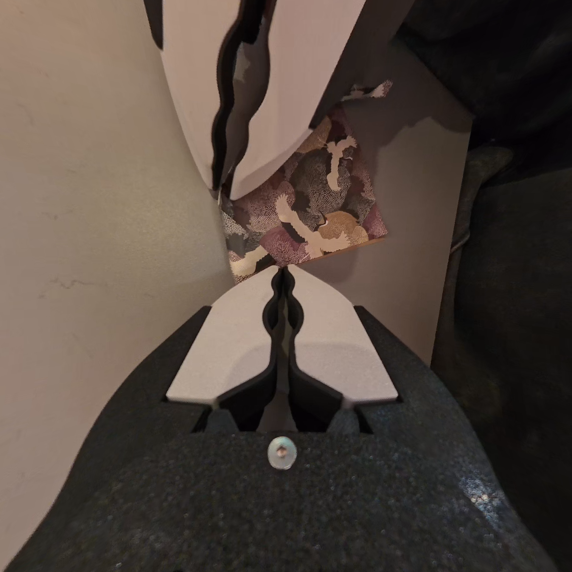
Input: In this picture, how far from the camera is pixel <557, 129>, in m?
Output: 0.184 metres
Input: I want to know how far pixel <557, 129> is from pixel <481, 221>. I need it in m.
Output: 0.098 metres
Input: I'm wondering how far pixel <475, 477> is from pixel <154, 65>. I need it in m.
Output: 0.220 metres
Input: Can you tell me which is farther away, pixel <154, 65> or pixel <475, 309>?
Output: Pixel <475, 309>
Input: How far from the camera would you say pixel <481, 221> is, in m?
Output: 0.176 metres
